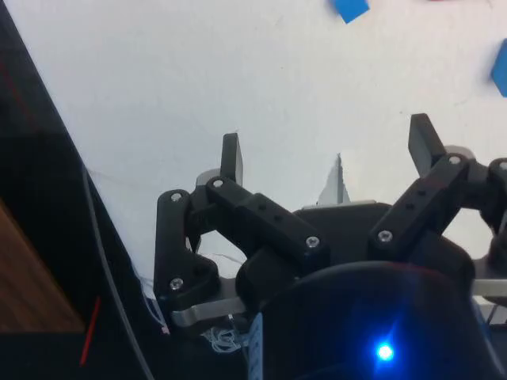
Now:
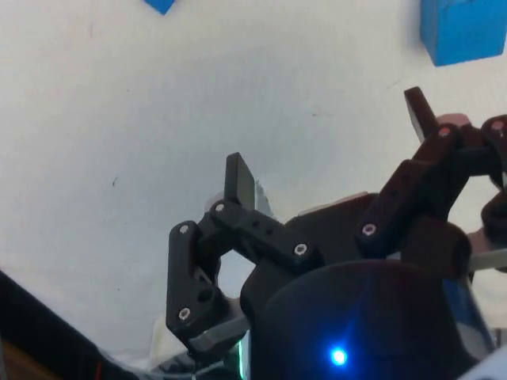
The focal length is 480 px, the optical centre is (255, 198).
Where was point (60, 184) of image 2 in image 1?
[191, 129]
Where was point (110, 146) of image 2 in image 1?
[246, 107]
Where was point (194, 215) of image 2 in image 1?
[279, 173]
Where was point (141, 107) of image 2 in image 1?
[284, 82]
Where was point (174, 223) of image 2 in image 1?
[261, 176]
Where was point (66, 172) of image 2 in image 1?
[201, 120]
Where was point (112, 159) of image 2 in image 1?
[242, 117]
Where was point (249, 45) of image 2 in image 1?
[380, 55]
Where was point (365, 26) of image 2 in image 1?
[459, 60]
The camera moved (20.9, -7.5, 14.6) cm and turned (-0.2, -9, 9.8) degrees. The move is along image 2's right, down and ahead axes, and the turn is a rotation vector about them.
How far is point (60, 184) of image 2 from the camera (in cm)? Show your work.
Same point in image 1: (191, 129)
Lens distortion: small
With the camera's turn undone = (191, 129) rotated by (0.2, 9, -9.8) degrees = (256, 133)
Shift in x = 256 - 60 = 196 px
Pixels from centre = 256 - 255 = 1 px
Depth = (focal length * move right - pixels from centre * move ahead) / shift = (480 * 20.9 - 1 * 14.6) / 196 = (10032 - 14.6) / 196 = 10017.4 / 196 = 51.1 cm
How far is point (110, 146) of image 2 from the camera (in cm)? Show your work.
Same point in image 1: (246, 107)
Lens distortion: small
With the camera's turn undone = (246, 107) rotated by (0.2, 9, -9.8) degrees = (306, 101)
Shift in x = 306 - 110 = 196 px
Pixels from centre = 306 - 255 = 51 px
Depth = (focal length * move right - pixels from centre * move ahead) / shift = (480 * 20.9 - 51 * 14.6) / 196 = (10032 - 744.6) / 196 = 9287.4 / 196 = 47.4 cm
